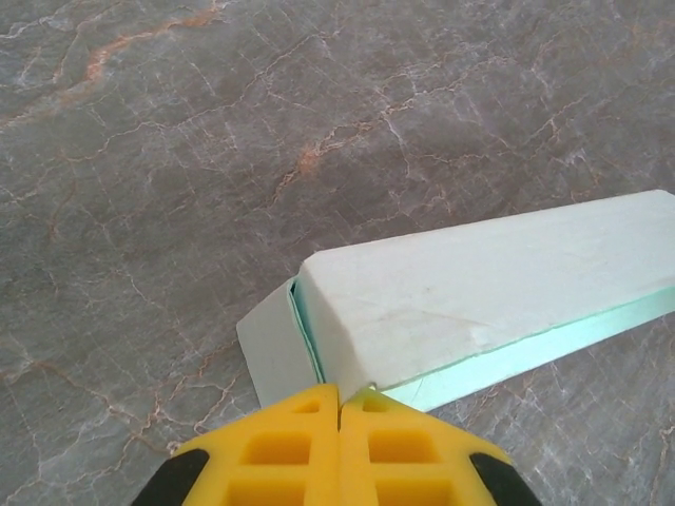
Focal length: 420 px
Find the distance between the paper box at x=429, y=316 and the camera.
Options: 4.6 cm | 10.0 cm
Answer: 10.0 cm
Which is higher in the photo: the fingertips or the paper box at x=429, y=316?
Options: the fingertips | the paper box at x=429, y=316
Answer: the paper box at x=429, y=316
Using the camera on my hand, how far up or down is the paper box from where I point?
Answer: up: 1.5 cm
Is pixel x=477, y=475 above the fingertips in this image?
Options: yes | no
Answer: no
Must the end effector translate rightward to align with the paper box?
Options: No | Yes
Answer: Yes
